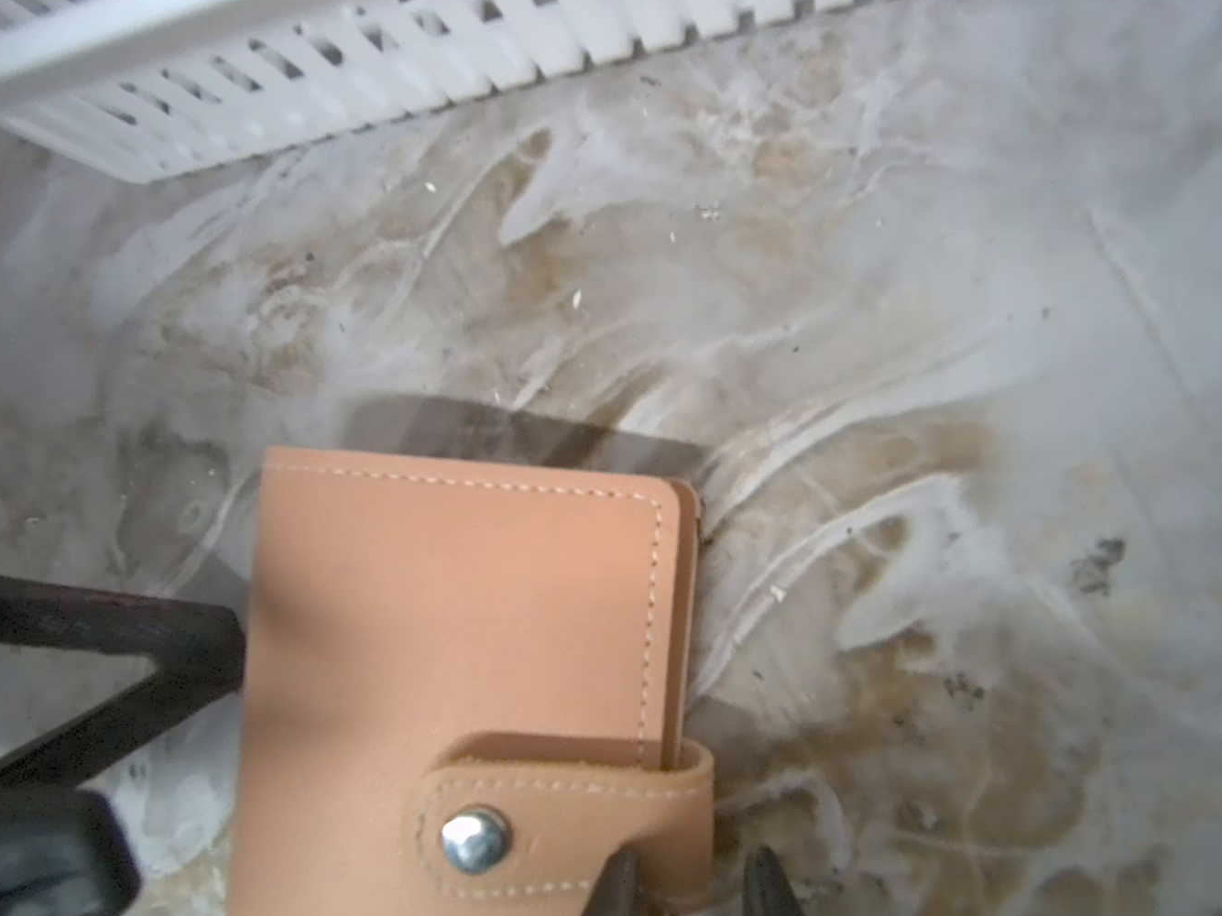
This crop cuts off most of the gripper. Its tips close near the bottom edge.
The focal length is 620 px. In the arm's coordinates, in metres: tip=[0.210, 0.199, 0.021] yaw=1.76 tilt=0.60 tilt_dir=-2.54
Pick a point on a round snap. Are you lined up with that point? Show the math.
Round snap: at (474, 838)
Going straight down, the gripper lands at: (697, 886)
Gap right in the picture ≈ -0.032 m
Gap up in the picture ≈ 0.007 m
Picture right, in the arm's axes = (cos(yaw), sin(yaw)) = (cos(1.76), sin(1.76)) = (-0.188, 0.982)
Picture up, in the arm's axes = (-sin(yaw), cos(yaw)) = (-0.982, -0.188)
Move = gap right * picture right + gap up * picture up = -0.032 * (-0.188, 0.982) + 0.007 * (-0.982, -0.188) = (-0.001, -0.033) m
Goal = tip + move = (0.210, 0.199) + (-0.001, -0.033) = (0.209, 0.166) m
Distance to move = sqrt((-0.001)^2 + (-0.033)^2) = 0.033 m
Lined up (within 0.02 m)? 0.033 >= 0.02, so no
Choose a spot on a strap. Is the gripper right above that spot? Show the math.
Strap: at (561, 796)
Going straight down, the gripper lands at: (697, 886)
Gap right in the picture ≈ -0.020 m
Gap up in the picture ≈ 0.013 m
Picture right, in the arm's axes = (cos(yaw), sin(yaw)) = (cos(1.76), sin(1.76)) = (-0.188, 0.982)
Picture up, in the arm's axes = (-sin(yaw), cos(yaw)) = (-0.982, -0.188)
Move = gap right * picture right + gap up * picture up = -0.020 * (-0.188, 0.982) + 0.013 * (-0.982, -0.188) = (-0.009, -0.022) m
Goal = tip + move = (0.210, 0.199) + (-0.009, -0.022) = (0.201, 0.177) m
Distance to move = sqrt((-0.009)^2 + (-0.022)^2) = 0.024 m
Lined up (within 0.02 m)? 0.024 >= 0.02, so no
